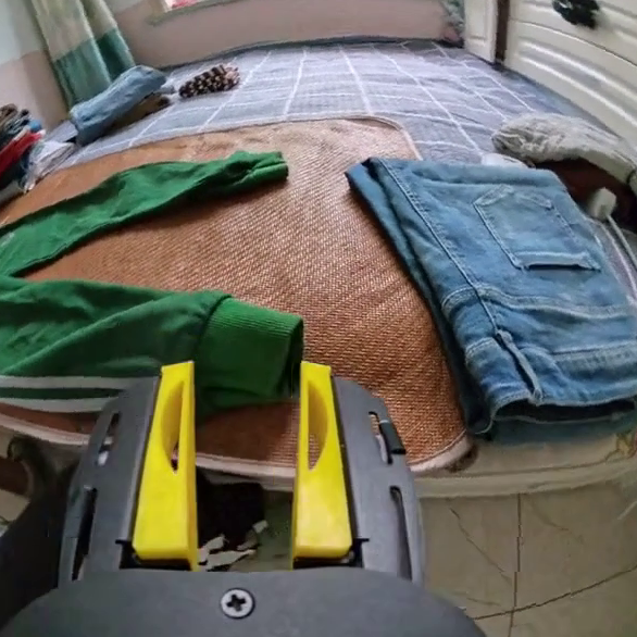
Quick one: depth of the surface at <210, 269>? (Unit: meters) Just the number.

0.366

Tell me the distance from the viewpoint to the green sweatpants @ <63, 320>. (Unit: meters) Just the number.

0.308

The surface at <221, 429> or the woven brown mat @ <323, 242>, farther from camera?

woven brown mat @ <323, 242>

